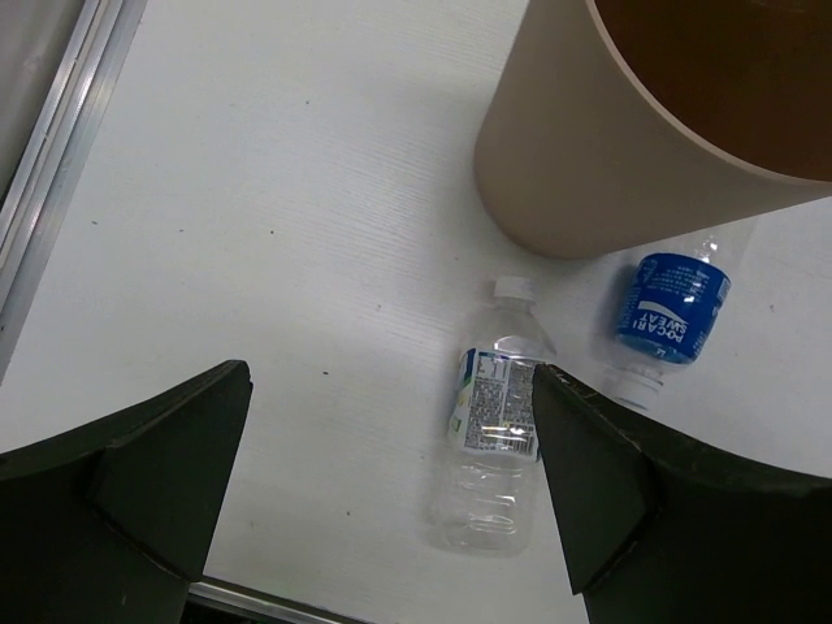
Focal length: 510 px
**Question:** From the gripper, is the plain bottle at (484, 503) toward the right or left edge of the image?
**Answer:** Right.

**Question:** what move in the camera's directions, left/right, up/down and forward/back, gets the plain bottle at (484, 503) to where the blue-capped bottle at (674, 299) is?
**Answer:** 13.9 centimeters to the right, then 14.6 centimeters up, then 0.6 centimeters forward.

